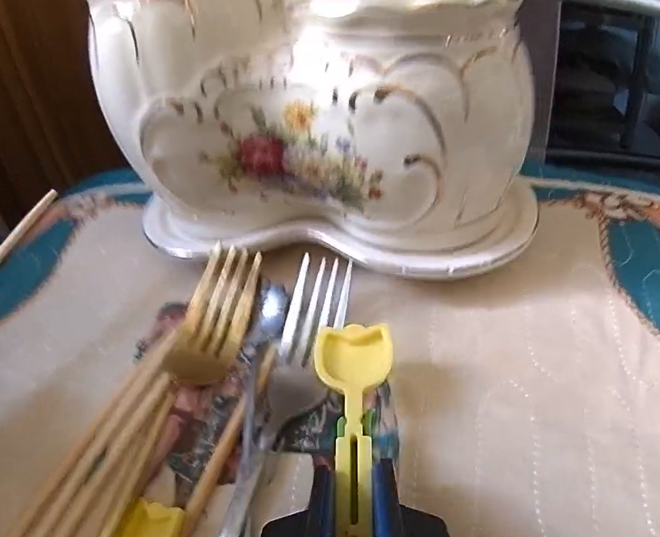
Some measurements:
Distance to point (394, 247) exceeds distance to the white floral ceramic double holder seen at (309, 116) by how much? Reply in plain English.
About 26 mm further away.
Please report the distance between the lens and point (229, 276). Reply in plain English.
Around 196 mm.
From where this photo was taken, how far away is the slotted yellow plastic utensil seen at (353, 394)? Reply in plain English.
It's about 132 mm away.
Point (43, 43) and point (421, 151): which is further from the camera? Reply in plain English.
Point (43, 43) is further away.
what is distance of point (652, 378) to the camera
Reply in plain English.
142 mm, roughly.
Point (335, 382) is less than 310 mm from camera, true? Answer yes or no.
Yes
